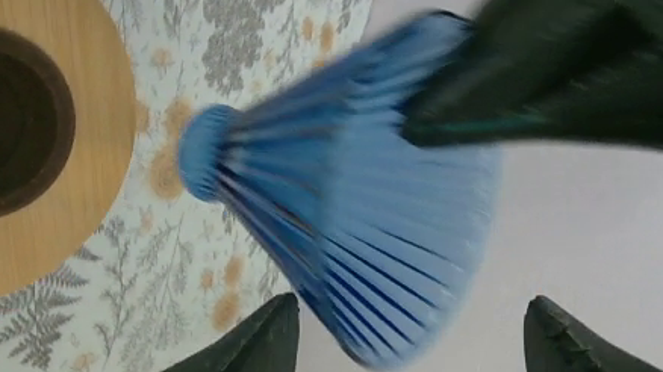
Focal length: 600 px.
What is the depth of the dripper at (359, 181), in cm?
16.6
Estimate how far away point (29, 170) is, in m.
0.20
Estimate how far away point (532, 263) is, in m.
0.62
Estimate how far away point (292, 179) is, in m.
0.15
